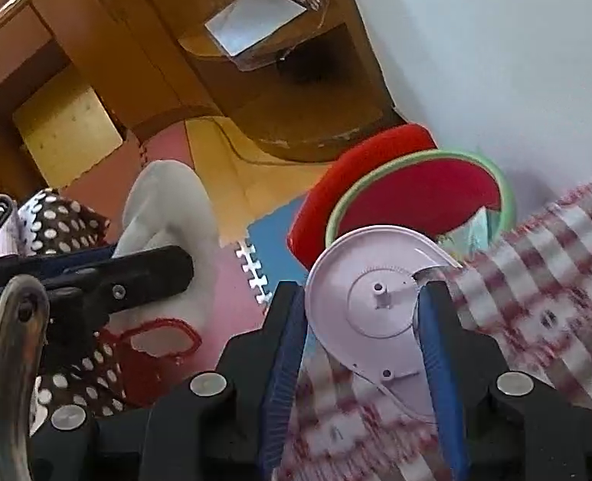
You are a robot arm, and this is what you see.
measured depth of the surface at x=282, y=364 ... 0.095 metres
farthest of the surface at x=508, y=289 and the surface at x=131, y=421 ... the surface at x=508, y=289
the surface at x=82, y=4 depth estimate ... 1.335 metres
camera depth of the surface at x=488, y=421 ... 0.071 metres
the surface at x=333, y=401 depth estimate ... 0.233 metres
